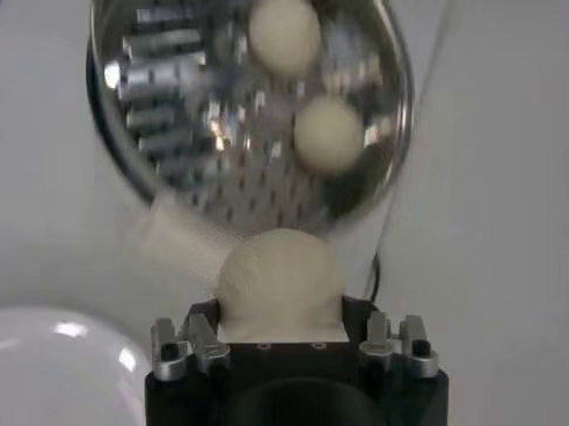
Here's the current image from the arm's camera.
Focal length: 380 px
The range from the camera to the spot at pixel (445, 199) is 0.593 metres.
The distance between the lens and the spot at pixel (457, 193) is 0.577 metres.
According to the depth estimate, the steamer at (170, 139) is 0.340 metres from the camera.
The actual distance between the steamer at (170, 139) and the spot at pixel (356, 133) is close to 0.178 metres.
